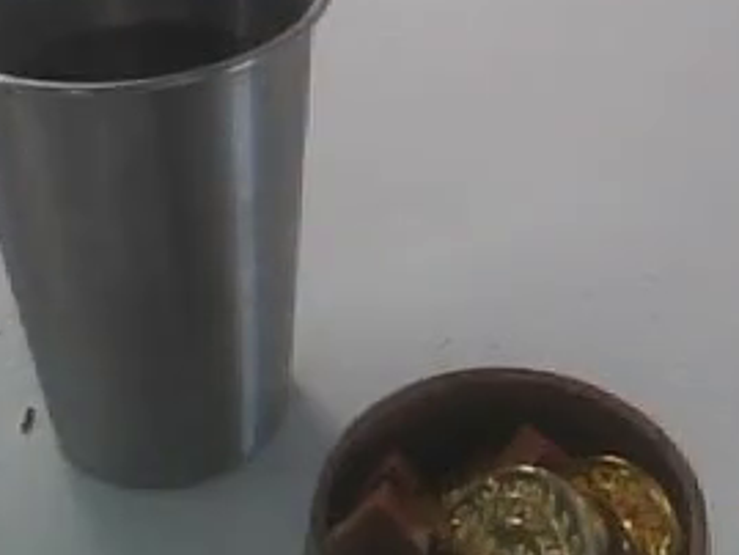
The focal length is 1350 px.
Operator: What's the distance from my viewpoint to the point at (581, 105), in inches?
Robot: Roughly 19.4 inches from the viewpoint.
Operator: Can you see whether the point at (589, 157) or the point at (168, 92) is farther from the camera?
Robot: The point at (589, 157).
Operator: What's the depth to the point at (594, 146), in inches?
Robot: The point at (594, 146) sits about 18.5 inches away.
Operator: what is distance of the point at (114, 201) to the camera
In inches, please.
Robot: I'd say 11.2 inches.
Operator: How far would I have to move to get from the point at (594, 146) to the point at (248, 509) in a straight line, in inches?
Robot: About 7.8 inches apart.
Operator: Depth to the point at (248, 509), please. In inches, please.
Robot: I'd estimate 13.3 inches.
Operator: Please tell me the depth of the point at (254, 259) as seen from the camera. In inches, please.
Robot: Maybe 12.4 inches.
